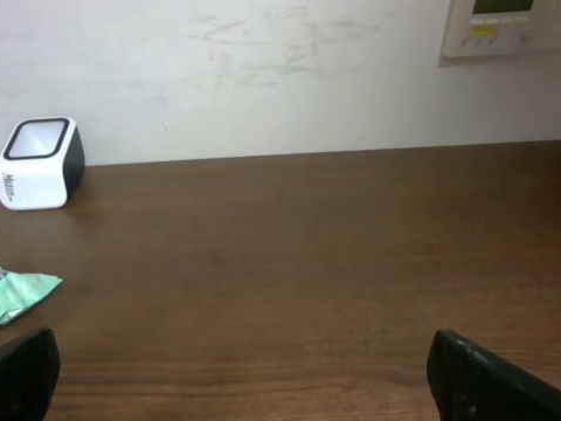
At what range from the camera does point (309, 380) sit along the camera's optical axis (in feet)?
0.91

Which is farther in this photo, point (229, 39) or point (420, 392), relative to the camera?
point (229, 39)

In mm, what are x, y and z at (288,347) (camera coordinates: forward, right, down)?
(299, 5, 108)

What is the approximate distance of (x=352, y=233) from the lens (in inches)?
17.34

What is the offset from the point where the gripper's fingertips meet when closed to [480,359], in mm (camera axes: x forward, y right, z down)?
(-14, 50, -5)

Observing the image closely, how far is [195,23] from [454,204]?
0.42 metres

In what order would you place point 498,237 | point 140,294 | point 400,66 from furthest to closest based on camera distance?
point 400,66
point 498,237
point 140,294

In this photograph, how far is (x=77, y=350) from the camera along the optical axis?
0.943ft

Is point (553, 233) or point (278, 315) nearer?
point (278, 315)

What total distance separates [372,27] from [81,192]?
0.48m

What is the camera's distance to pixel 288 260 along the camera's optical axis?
0.40 m

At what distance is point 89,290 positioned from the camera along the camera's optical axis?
1.134 feet

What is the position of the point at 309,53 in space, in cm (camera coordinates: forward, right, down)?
(56.4, 4.1, -23.2)

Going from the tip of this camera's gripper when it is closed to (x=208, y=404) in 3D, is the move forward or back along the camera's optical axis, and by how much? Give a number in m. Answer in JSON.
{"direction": "forward", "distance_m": 0.161}

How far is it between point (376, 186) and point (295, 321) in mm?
278

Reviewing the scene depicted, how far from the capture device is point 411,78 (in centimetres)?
60.8

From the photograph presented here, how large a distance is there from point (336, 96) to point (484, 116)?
0.26 m

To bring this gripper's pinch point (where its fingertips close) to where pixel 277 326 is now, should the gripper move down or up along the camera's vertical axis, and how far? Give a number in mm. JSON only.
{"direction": "down", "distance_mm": 62}

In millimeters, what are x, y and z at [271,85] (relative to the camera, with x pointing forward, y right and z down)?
(581, -15, -190)

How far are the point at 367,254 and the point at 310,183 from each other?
174mm

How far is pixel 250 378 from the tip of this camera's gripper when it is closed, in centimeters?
20.0

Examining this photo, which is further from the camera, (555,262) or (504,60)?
(504,60)

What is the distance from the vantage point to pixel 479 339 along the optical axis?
1.030 feet

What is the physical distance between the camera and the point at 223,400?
10.18 inches

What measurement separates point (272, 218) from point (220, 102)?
0.746ft

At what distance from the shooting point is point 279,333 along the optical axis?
310mm

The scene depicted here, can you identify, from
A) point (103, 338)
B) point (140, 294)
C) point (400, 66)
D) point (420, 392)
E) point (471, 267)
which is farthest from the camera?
point (400, 66)
